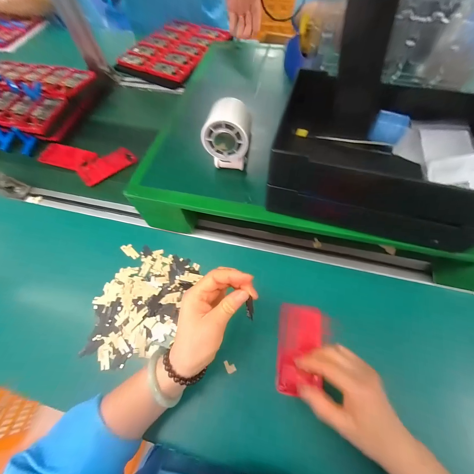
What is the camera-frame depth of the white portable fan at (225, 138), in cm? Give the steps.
Edge pixels: (226, 97), (226, 168)
Physical size across the view ~ 10.5 cm
Size in the image = 168 - 97 = 71 px
Focal length ~ 230 px
Depth = focal length * physical size / size in the image = 230 * 10.5 / 71 = 34.0 cm
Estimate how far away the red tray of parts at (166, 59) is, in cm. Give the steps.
Edge pixels: (115, 68), (231, 37)
Physical size across the view ~ 38.9 cm
Size in the image = sqrt((231 - 115)**2 + (68 - 37)**2) = 120 px
Depth = focal length * physical size / size in the image = 230 * 38.9 / 120 = 74.6 cm
